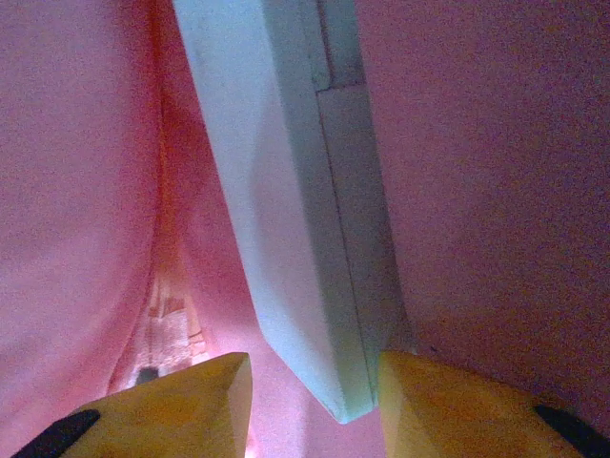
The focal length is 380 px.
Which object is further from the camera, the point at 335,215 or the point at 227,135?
the point at 227,135

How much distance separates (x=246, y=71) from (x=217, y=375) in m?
0.066

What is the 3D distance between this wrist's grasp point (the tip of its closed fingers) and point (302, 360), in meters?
0.018

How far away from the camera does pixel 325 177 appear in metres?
0.080

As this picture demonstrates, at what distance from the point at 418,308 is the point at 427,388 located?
0.022 metres

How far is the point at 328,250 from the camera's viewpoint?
0.275 ft

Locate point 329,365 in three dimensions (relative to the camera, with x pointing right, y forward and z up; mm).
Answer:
(6, 94, -33)

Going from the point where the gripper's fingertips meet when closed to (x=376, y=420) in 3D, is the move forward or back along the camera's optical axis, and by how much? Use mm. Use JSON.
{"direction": "forward", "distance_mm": 25}

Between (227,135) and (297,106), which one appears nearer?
(297,106)

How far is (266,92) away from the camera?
7.7 cm

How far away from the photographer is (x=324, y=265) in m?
0.084

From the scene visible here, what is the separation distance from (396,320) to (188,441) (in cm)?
5.7

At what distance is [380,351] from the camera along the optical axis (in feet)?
0.293

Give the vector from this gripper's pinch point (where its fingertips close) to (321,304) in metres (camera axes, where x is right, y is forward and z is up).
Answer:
(0.002, -0.006, 0.018)

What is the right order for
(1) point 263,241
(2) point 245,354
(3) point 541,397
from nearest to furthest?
(3) point 541,397 → (2) point 245,354 → (1) point 263,241

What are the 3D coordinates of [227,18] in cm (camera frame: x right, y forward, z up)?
(-1.7, 8.3, 4.7)

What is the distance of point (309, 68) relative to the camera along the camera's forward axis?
2.90 inches

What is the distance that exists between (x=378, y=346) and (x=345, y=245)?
2.9cm

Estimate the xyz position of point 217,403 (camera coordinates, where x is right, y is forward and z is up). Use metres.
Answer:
(-0.015, 0.067, -0.030)

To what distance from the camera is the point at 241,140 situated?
0.322 ft

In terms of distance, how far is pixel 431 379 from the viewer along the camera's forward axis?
74mm

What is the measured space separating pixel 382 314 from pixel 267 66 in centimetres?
6.2

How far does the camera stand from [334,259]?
0.085 metres

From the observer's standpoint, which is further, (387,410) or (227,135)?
(227,135)

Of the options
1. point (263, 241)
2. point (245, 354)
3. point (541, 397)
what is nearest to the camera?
point (541, 397)

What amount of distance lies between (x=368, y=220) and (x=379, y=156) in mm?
15

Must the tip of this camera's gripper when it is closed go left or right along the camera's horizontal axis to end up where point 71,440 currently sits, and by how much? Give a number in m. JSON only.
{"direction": "left", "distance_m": 0.038}
